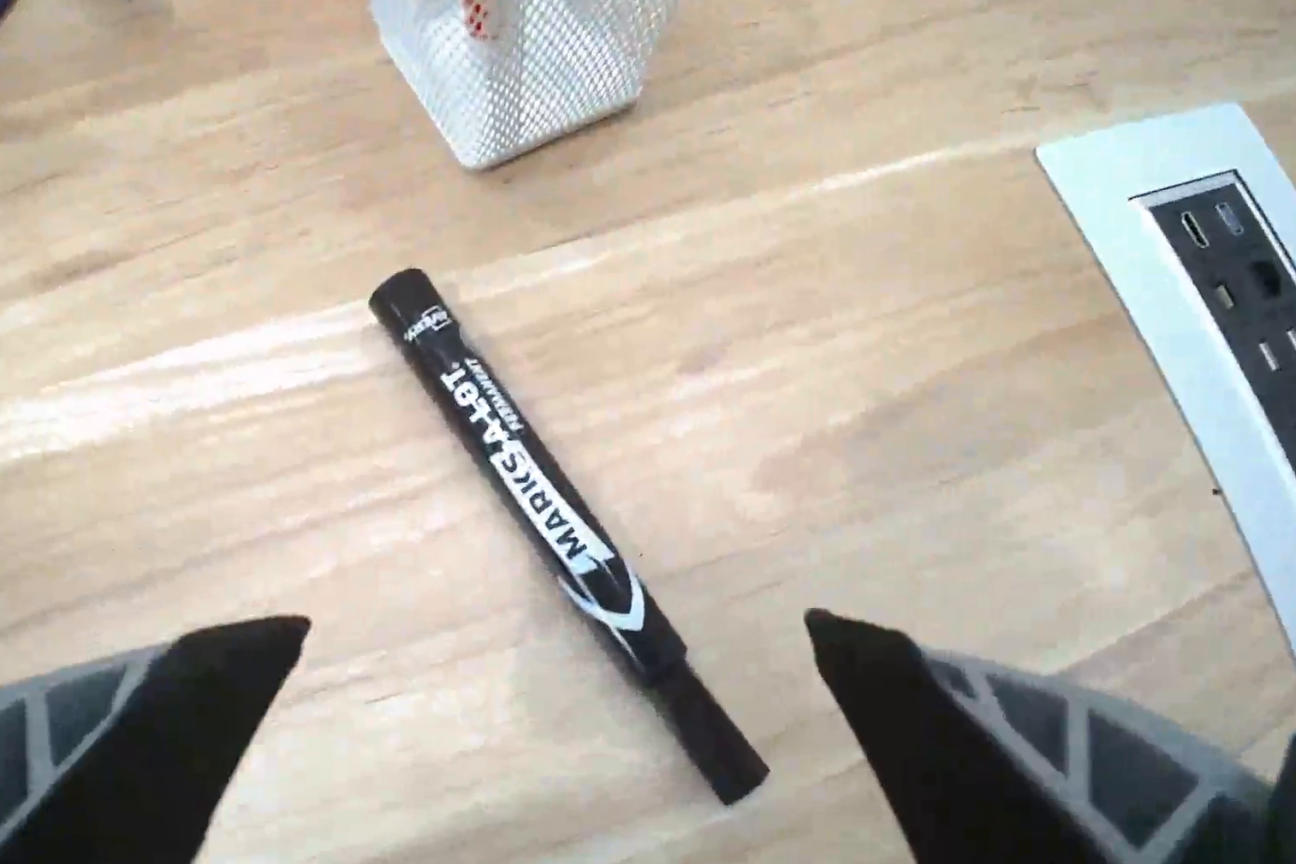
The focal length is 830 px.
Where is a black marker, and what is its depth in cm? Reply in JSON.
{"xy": [543, 516], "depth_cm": 21.2}
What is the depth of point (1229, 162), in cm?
29.3
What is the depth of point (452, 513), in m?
0.230
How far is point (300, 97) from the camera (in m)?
0.276
